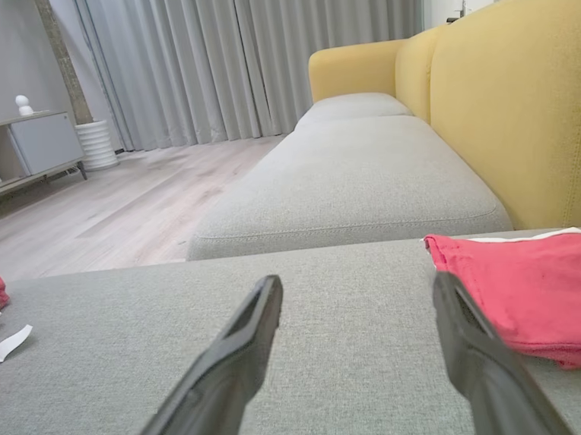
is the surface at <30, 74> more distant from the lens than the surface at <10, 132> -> yes
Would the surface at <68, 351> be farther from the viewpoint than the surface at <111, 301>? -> no
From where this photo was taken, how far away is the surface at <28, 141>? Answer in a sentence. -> The picture puts the surface at <28, 141> at a depth of 2.57 m.
